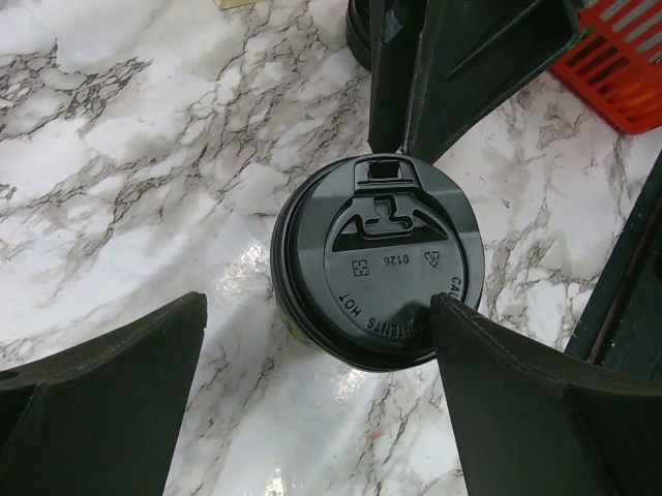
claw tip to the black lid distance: 3.5 cm
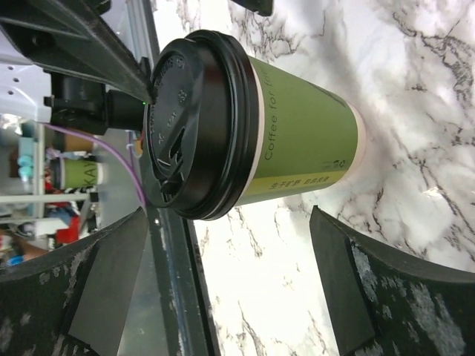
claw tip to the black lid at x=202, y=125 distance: 5.9 cm
